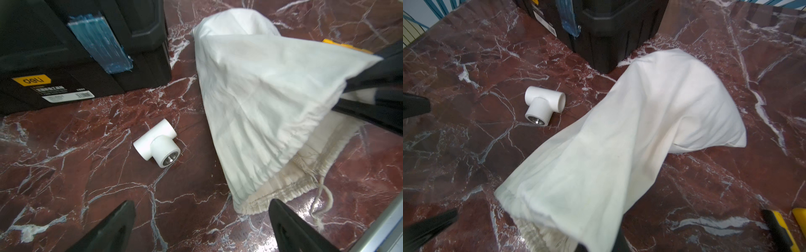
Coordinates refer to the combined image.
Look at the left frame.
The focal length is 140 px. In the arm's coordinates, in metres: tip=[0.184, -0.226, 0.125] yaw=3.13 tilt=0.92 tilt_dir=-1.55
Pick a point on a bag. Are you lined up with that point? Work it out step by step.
Bag: at (261, 87)
Where the gripper would land if it went straight down: (205, 201)
Offset right in the picture ≈ 0.055 m
Offset up in the picture ≈ 0.088 m
Picture right, in the arm's axes = (cos(yaw), sin(yaw)) = (cos(3.13), sin(3.13)) = (-1.000, 0.012)
Picture up, in the arm's axes = (-sin(yaw), cos(yaw)) = (-0.012, -1.000)
Move = offset right · picture right + offset up · picture up = 0.055 · (-1.000, 0.012) + 0.088 · (-0.012, -1.000) = (-0.056, -0.087) m
New position = tip + move = (0.184, -0.226) + (-0.056, -0.087) = (0.128, -0.313) m
Length of the move = √((-0.056)² + (-0.087)²) = 0.103 m
Lined up (within 0.02 m)? 0.103 ≥ 0.02, so no
